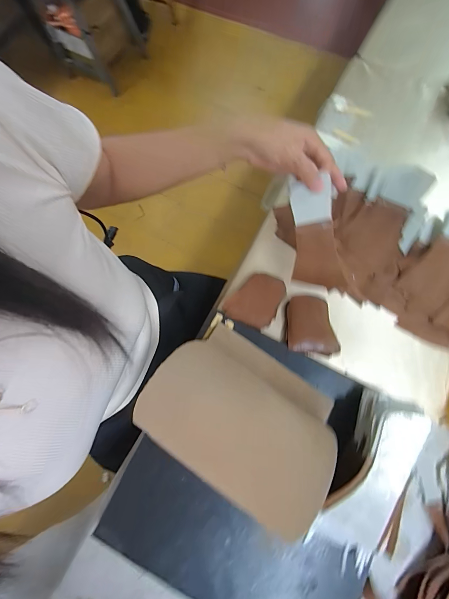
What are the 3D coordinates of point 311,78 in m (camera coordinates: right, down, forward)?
(0.505, -1.275, 1.519)

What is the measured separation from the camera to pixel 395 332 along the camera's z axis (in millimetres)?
407

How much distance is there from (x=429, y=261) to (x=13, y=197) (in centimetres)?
48.2

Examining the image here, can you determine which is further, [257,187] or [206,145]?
[257,187]

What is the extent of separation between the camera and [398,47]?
545mm

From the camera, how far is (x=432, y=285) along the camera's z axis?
39.2 cm

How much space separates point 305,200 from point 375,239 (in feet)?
0.671

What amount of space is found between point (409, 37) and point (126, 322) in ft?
2.606

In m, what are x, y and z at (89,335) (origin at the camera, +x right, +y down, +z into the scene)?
(-0.103, 0.026, 0.233)

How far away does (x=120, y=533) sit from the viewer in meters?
0.364

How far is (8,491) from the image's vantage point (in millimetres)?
216

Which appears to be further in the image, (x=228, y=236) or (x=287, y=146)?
(x=228, y=236)

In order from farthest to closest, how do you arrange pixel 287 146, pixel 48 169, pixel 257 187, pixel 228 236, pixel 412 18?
pixel 228 236 > pixel 257 187 > pixel 412 18 > pixel 287 146 > pixel 48 169

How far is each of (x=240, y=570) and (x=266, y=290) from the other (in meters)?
0.336

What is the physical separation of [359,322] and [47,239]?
1.316ft

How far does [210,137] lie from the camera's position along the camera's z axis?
33.2 cm

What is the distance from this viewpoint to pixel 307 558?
0.333 meters

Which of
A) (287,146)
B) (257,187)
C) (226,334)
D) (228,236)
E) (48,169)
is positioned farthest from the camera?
(228,236)

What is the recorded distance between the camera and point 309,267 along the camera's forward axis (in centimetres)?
37.2

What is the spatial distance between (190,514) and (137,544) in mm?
67

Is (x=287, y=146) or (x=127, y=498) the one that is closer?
(x=287, y=146)

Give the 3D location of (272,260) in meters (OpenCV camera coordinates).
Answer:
(0.082, -0.068, 0.455)

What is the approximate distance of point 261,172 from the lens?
1178 mm
